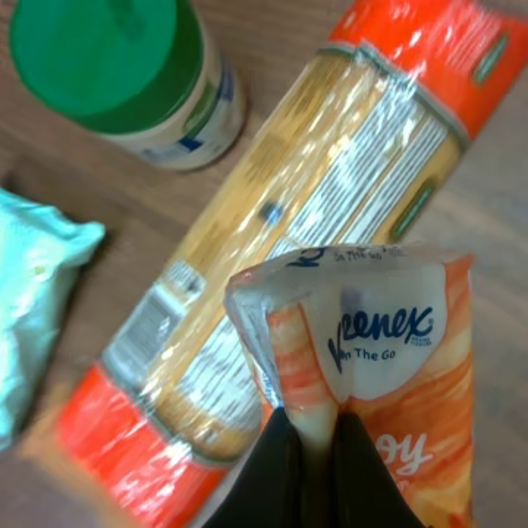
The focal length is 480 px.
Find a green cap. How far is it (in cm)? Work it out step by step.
Position in the image: (107, 53)
Edges: (15, 66), (200, 66)
Size in pixels = 200 - 15 = 185 px
Physical size: about 6.5 cm
Depth = focal length * physical size / size in pixels = 480 * 6.5 / 185 = 16.9 cm
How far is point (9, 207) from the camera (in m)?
0.236
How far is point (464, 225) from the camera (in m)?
0.226
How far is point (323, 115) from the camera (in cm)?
20.3
